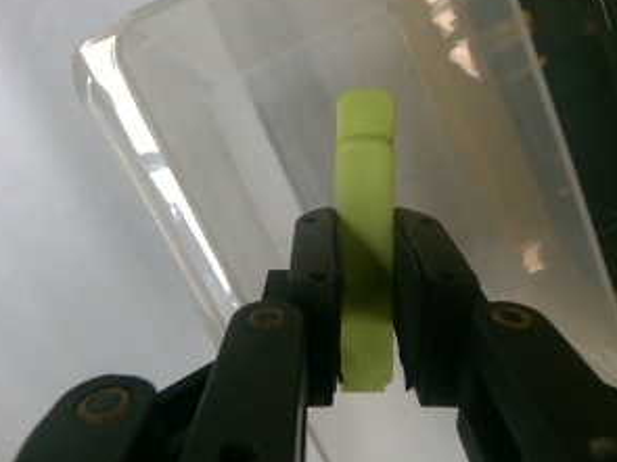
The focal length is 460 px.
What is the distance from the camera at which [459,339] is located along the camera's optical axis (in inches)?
3.01

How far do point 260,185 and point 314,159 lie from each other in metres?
0.02

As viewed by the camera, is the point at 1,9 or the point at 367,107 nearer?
the point at 367,107

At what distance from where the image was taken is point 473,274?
0.254 ft

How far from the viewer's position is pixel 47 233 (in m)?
0.19

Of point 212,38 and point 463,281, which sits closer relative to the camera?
point 463,281

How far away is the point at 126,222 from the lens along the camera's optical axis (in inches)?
7.43

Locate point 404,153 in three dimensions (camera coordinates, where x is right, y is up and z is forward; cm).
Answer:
(4.0, 3.2, 18.6)

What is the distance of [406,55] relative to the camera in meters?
0.18

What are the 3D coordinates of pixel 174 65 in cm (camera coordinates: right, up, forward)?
(-5.1, 6.4, 17.8)

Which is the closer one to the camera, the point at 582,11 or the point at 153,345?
the point at 582,11

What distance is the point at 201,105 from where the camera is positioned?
0.18 metres

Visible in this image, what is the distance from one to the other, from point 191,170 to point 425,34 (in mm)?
105

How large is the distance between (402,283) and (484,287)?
0.411 ft

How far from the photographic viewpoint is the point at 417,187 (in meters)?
0.19

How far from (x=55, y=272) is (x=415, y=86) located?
16.6cm

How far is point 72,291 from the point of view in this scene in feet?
0.64
